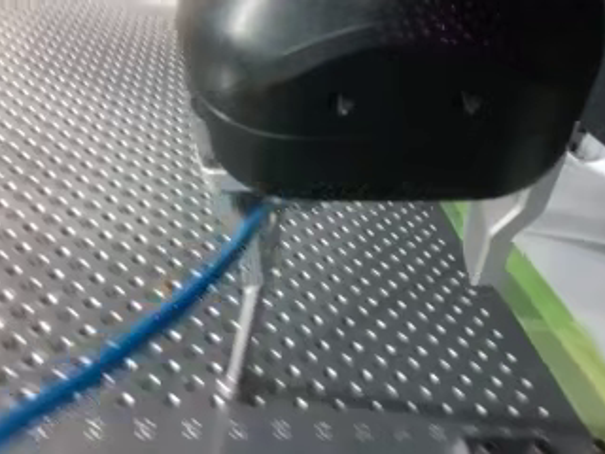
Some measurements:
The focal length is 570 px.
> Which of point (554, 254) or point (367, 248) is the shorter distance from the camera?
point (367, 248)
> the camera and point (428, 290) less than 72 centimetres apart? Return a boolean.
true
> Distance between point (587, 432) and point (588, 190) please
Measure in centimeters. Leave out the unit.
42.6
> What is the depth value of point (588, 190)? Measure in centimeters. Leave out the unit.
66.1
> Point (108, 48) vs point (82, 137), which is nearer the lens?
point (82, 137)
> Say whether point (587, 432) is located less than 10 centimetres from the camera that shot this. Return a boolean.
false
